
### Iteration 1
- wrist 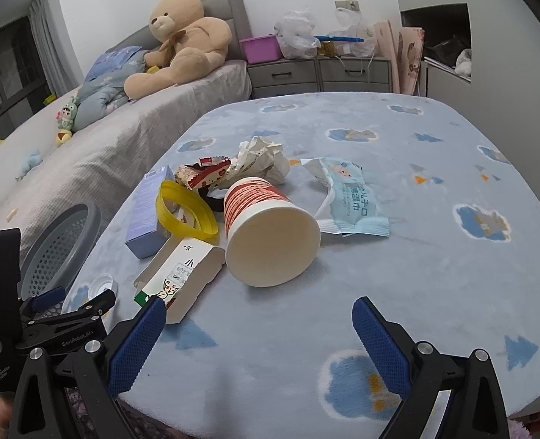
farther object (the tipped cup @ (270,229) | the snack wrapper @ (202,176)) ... snack wrapper
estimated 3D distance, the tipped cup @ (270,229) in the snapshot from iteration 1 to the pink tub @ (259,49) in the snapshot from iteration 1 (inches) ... 59.7

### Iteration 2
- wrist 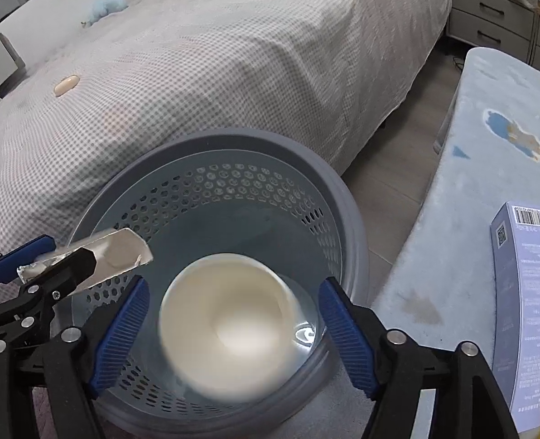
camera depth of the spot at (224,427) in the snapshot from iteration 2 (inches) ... 4.5
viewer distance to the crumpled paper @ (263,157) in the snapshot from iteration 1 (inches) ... 9.3
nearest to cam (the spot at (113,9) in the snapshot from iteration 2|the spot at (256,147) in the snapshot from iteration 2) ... spot at (256,147) in the snapshot from iteration 2
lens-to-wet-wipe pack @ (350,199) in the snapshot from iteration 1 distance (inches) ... 7.8
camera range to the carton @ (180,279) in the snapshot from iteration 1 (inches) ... 6.8
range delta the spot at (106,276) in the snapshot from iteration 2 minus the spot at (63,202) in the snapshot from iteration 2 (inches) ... -2.7
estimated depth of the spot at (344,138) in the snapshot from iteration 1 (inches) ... 13.6
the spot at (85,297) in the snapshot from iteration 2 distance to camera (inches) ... 8.5
